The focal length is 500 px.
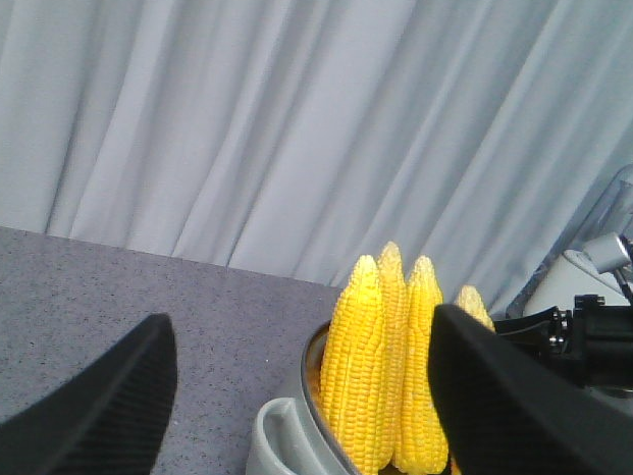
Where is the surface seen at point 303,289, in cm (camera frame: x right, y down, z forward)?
(-2.0, 8.0, 77.2)

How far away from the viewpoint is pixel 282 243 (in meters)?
0.75

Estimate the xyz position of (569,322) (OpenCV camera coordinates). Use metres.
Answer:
(0.198, 0.066, 0.408)

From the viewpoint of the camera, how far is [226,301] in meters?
0.66

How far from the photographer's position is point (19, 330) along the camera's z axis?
471mm

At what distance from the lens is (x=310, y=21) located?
626 millimetres

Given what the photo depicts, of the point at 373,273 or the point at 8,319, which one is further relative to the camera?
the point at 8,319

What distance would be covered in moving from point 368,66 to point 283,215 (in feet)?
0.77

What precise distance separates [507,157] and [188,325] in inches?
22.16

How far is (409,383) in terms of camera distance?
42.6 cm

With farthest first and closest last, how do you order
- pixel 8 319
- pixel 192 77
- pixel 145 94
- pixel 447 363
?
pixel 192 77 → pixel 145 94 → pixel 8 319 → pixel 447 363

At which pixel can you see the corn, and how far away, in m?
[358, 381], 0.357 m

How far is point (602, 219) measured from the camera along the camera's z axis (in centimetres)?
91.0

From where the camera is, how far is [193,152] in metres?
0.65

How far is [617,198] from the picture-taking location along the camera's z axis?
2.926 ft

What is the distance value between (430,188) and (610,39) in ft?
1.14

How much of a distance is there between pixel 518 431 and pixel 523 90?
2.511 feet

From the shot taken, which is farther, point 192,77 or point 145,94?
point 192,77
